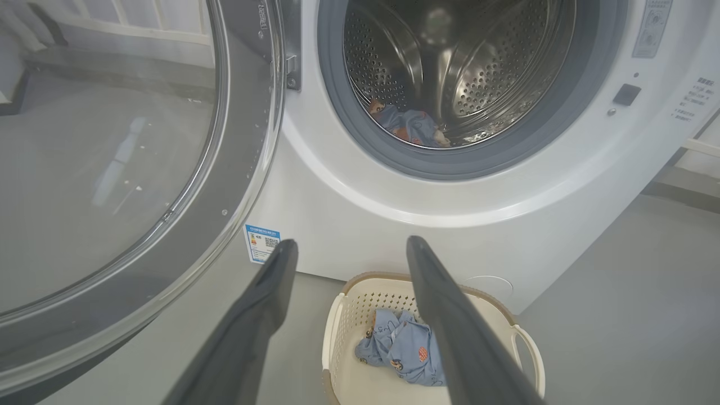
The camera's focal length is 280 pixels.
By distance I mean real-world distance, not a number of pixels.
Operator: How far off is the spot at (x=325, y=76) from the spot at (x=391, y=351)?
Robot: 39.9 cm.
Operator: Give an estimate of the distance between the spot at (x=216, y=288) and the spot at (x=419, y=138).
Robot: 47.4 cm.
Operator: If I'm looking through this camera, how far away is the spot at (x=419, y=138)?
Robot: 47.4 cm.
